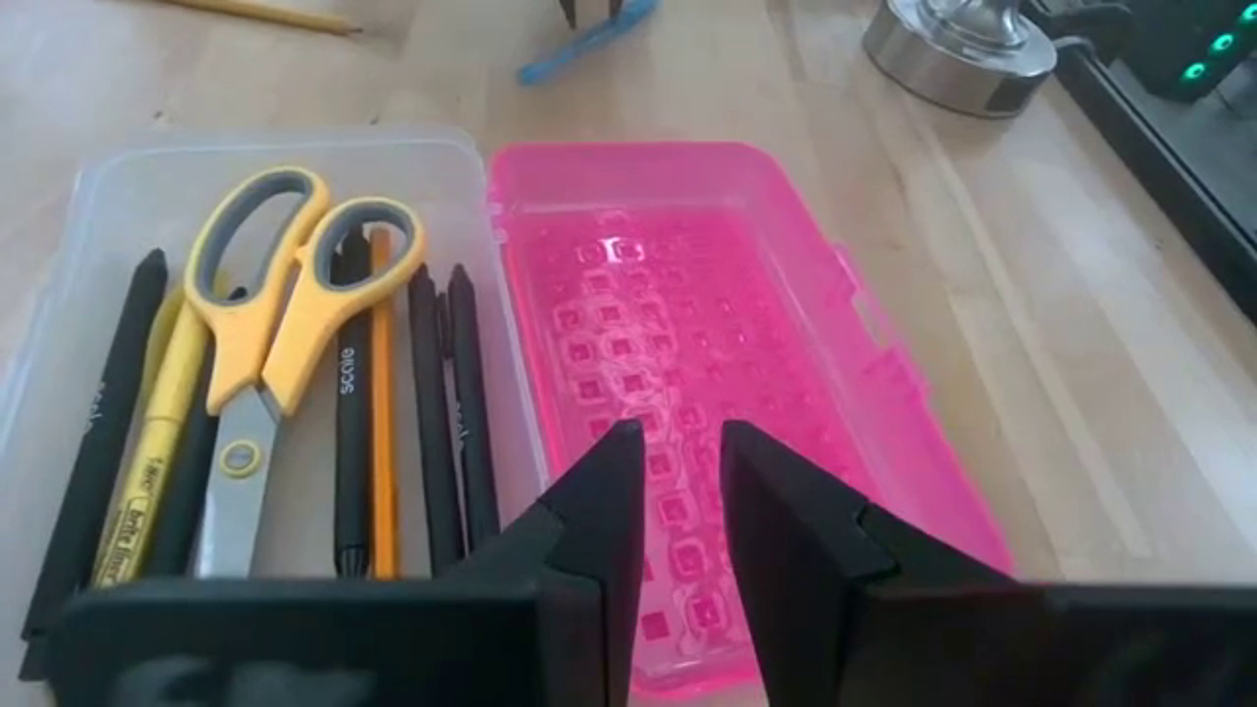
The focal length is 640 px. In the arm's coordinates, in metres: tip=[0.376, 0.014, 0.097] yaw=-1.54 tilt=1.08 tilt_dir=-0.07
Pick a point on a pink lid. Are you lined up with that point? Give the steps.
Pink lid: at (686, 295)
Where the gripper would land if lowered straight down: (600, 640)
Offset right in the image ≈ 0.032 m
Offset up in the image ≈ 0.140 m
Image right, in the arm's axes = (cos(yaw), sin(yaw)) = (cos(-1.54), sin(-1.54)) = (0.031, -1.000)
Image up, in the arm's axes = (-sin(yaw), cos(yaw)) = (1.000, 0.031)
Move = offset right * image right + offset up * image up = 0.032 * (0.031, -1.000) + 0.140 * (1.000, 0.031) = (0.141, -0.028) m
Goal = tip + move = (0.376, 0.014) + (0.141, -0.028) = (0.517, -0.014) m
Length of the move = sqrt(0.141^2 + (-0.028)^2) = 0.144 m
Lined up (within 0.02 m)? 0.144 >= 0.02, so no
